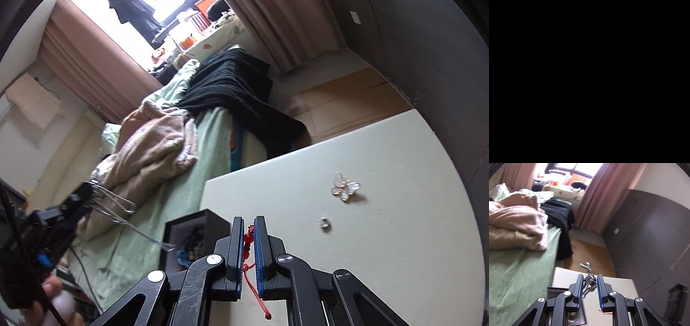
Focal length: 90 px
Question: Farther one, the spot at pixel [530, 210] or the spot at pixel [524, 281]?
(1) the spot at pixel [524, 281]
(2) the spot at pixel [530, 210]
Answer: (2) the spot at pixel [530, 210]

Question: Farther one, the box seen at [580, 315] or the spot at pixel [585, 191]?
(1) the spot at pixel [585, 191]
(2) the box seen at [580, 315]
Answer: (1) the spot at pixel [585, 191]

Question: Farther one, the spot at pixel [525, 200] or the spot at pixel [635, 274]?
(1) the spot at pixel [525, 200]
(2) the spot at pixel [635, 274]
Answer: (2) the spot at pixel [635, 274]

Question: Farther one, the spot at pixel [611, 249] or the spot at pixel [640, 295]?
(1) the spot at pixel [640, 295]
(2) the spot at pixel [611, 249]
Answer: (2) the spot at pixel [611, 249]

Question: Let me check the distance from the spot at pixel [530, 210] to the box seen at [580, 315].
(1) 215.2 cm
(2) 430.7 cm
(3) 53.7 cm
(4) 107.6 cm
Answer: (3) 53.7 cm

Question: Between the spot at pixel [611, 249] and the spot at pixel [524, 281], how far is it?
(1) 128.3 cm
(2) 58.8 cm
Answer: (1) 128.3 cm

